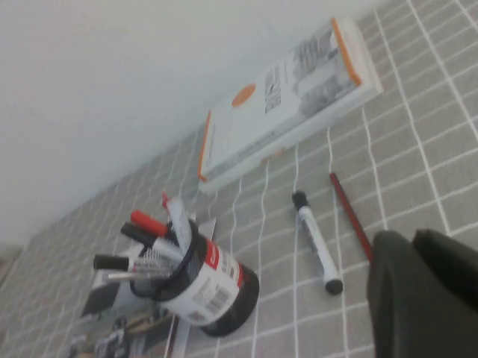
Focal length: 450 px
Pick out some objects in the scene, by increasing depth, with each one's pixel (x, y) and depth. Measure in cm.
white marker: [334, 285]; 38.4 cm
white marker: [163, 267]; 45.3 cm
white marker: [166, 247]; 45.4 cm
red marker: [143, 220]; 45.5 cm
white box: [331, 73]; 57.1 cm

